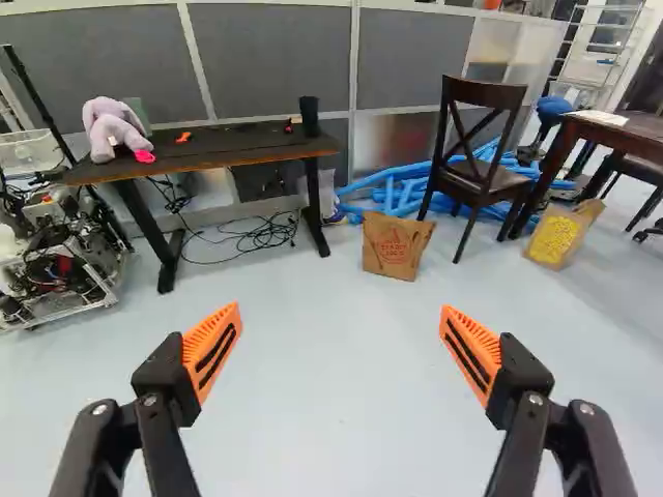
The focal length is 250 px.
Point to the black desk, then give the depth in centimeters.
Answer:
[234, 151], 105.7 centimeters

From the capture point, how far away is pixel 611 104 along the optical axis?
4.512m

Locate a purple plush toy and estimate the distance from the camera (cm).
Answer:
[111, 129], 94.5 cm

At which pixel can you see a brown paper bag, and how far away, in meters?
[397, 245], 1.328 meters

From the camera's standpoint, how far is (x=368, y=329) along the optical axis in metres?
1.133

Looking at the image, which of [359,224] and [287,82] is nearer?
[287,82]

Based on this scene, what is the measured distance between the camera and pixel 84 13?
3.191 feet

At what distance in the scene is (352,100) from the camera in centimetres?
157.1

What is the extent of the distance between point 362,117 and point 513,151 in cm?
160.8

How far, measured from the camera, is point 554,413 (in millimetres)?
104

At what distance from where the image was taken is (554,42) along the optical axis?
69.58 inches

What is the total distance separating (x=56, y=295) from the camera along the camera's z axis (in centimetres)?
110.2

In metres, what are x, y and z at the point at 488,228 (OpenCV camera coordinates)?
(1.051, -0.214, 1.771)

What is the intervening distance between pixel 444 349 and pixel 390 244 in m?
0.566

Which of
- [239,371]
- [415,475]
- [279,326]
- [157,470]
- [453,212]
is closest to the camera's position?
[157,470]

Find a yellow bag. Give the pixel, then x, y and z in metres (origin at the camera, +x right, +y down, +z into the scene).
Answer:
(559, 235), at (1.224, -0.127, 1.378)

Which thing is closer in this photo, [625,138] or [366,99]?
[625,138]

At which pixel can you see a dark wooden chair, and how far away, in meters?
[477,176], 1.201 meters

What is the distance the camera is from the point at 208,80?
1.288 meters

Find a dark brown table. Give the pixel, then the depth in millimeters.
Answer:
(612, 129), 1045 millimeters

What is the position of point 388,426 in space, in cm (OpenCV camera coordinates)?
(16.4, 57.2, 84.5)

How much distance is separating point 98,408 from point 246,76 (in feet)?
5.433

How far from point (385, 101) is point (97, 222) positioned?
1.792 m
